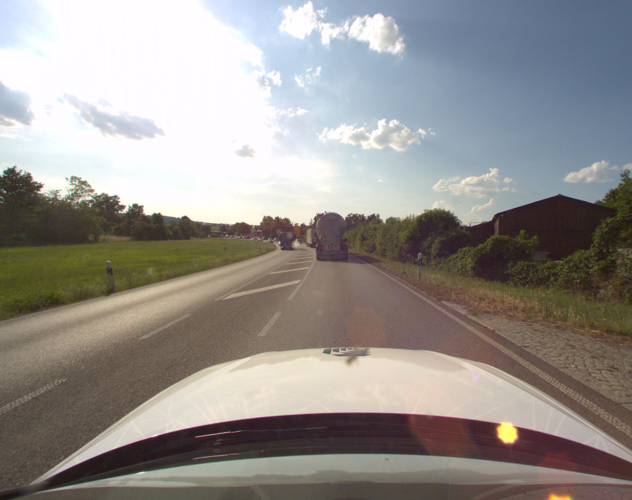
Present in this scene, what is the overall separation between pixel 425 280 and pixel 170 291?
8733mm

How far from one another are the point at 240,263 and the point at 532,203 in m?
33.4

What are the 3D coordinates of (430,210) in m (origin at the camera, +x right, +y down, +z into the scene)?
(7.07, -2.39, 16.75)

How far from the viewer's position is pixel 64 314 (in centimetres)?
712

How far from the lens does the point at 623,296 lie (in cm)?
648

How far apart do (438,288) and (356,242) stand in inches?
1314

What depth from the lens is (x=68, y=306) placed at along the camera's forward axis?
806cm

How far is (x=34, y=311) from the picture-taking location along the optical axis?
7782 mm

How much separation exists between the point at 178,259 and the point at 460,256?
24.6 m

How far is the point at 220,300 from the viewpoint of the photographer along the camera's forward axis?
7880 millimetres

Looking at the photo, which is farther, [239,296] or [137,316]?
[239,296]

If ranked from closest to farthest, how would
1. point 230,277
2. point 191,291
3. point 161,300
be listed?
point 161,300 < point 191,291 < point 230,277

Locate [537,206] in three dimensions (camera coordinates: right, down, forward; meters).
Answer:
(26.44, -5.03, 31.36)

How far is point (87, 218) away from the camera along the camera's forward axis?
64686mm

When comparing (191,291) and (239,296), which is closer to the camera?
(239,296)

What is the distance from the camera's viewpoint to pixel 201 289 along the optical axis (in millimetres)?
9832

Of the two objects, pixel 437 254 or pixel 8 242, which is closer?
pixel 437 254

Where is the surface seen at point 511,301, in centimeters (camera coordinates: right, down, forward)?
(429, 112, 590)

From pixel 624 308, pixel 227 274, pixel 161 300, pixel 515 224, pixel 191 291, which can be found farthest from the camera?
pixel 515 224

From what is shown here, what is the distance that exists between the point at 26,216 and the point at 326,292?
225 ft

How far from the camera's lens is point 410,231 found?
17.6 m

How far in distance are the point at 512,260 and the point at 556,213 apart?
29.7 metres

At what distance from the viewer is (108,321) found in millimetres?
6286
